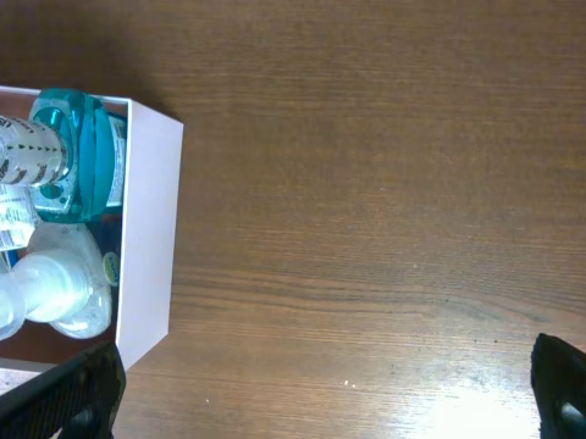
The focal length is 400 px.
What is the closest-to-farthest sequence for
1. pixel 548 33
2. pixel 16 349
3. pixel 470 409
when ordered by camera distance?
pixel 548 33, pixel 470 409, pixel 16 349

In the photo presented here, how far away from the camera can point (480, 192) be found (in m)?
0.332

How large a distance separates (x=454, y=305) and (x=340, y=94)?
20.9 centimetres

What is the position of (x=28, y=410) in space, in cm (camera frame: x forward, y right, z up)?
(6.7, -4.3, -3.1)

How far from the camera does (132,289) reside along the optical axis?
0.276 metres

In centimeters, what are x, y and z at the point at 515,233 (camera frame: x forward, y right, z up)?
(33.2, 19.3, -1.2)

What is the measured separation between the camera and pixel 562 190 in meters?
0.326

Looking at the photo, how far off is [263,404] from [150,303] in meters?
0.145

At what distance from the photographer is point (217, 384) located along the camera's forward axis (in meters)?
0.366

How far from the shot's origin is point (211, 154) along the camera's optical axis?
35.0cm

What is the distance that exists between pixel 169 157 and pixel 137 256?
9.3 cm

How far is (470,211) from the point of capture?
334 mm

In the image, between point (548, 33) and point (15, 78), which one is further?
point (15, 78)

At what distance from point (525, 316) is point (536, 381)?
11.74 inches

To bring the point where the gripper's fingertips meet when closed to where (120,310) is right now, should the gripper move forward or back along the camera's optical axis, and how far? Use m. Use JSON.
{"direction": "forward", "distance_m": 0.166}

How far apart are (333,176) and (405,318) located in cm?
14.1

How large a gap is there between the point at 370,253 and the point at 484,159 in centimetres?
12.6

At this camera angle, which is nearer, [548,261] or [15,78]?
[548,261]

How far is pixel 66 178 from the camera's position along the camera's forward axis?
0.222 m

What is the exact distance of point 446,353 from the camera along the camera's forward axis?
34.5 cm

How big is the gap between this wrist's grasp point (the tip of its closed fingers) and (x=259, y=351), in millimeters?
281

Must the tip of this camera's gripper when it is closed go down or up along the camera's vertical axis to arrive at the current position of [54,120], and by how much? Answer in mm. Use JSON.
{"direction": "up", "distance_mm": 89}

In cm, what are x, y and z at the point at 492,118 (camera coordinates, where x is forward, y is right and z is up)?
(32.7, 17.0, 8.6)

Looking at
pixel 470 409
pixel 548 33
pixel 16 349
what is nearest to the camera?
pixel 548 33

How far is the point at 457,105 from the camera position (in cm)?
32.9

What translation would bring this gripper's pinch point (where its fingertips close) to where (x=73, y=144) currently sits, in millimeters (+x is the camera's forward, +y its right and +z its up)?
(131, -126, 76)
